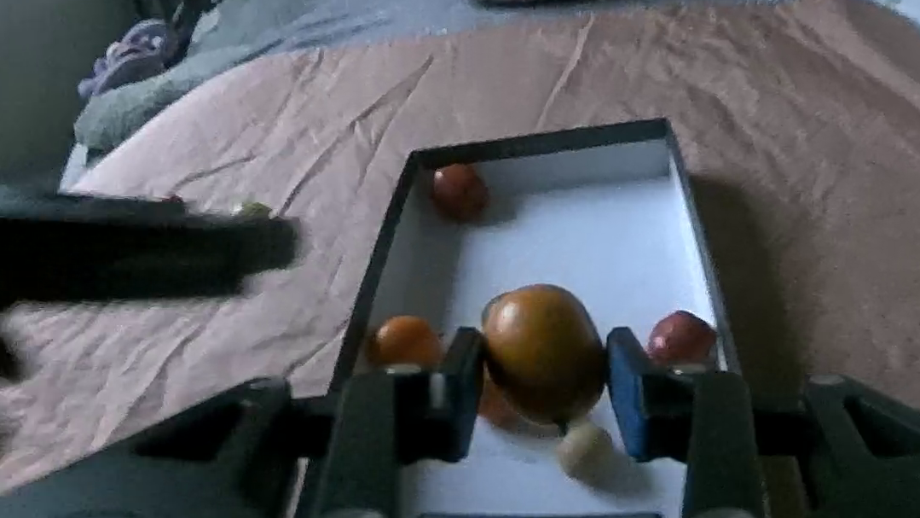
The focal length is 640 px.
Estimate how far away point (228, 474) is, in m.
0.060
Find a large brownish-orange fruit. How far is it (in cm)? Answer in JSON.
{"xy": [546, 357], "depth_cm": 13.4}
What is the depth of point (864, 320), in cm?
29.5
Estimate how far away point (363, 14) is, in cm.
83.9
